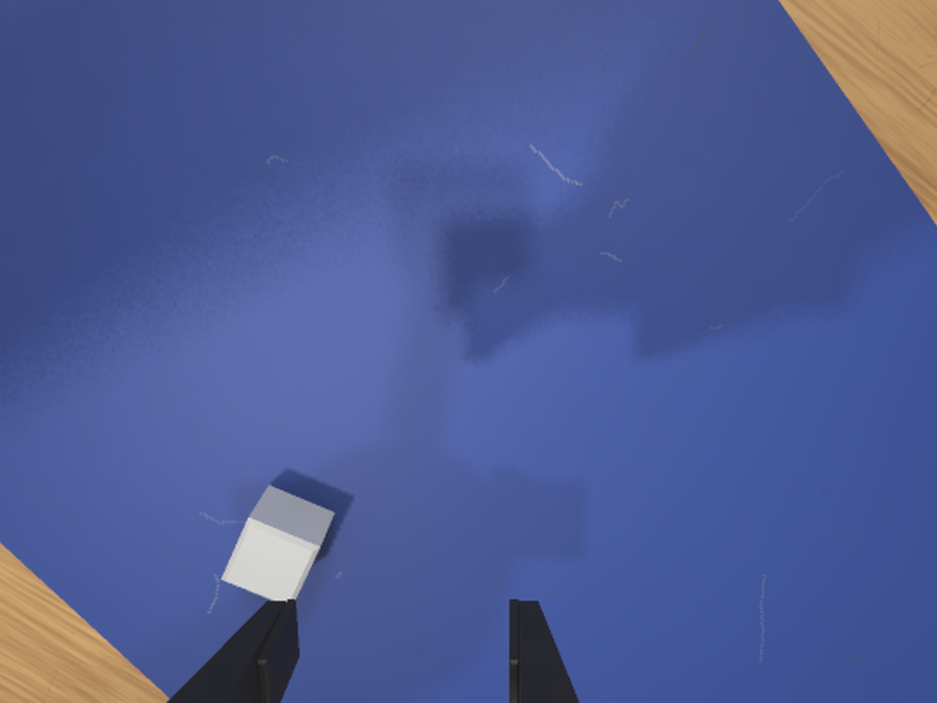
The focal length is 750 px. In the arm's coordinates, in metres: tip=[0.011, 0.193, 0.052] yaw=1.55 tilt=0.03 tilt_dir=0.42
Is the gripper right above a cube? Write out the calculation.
Cube: pixel (277, 546)
Going straight down, the gripper lands at: (442, 426)
Error right in the picture ~ -0.046 m
Error up in the picture ~ -0.027 m
Picture right, in the arm's axes = (cos(yaw), sin(yaw)) = (cos(1.55), sin(1.55)) = (0.021, 1.000)
Picture up, in the arm's axes = (-sin(yaw), cos(yaw)) = (-1.000, 0.021)
Move = error right * picture right + error up * picture up = -0.046 * (0.021, 1.000) + (-0.027) * (-1.000, 0.021) = (0.026, -0.047) m
Target = tip + move = (0.011, 0.193) + (0.026, -0.047) = (0.037, 0.146) m
Length of the move = sqrt(0.026**2 + (-0.047)**2) = 0.054 m
Lined up (within 0.02 m)? 0.054 >= 0.02, so no
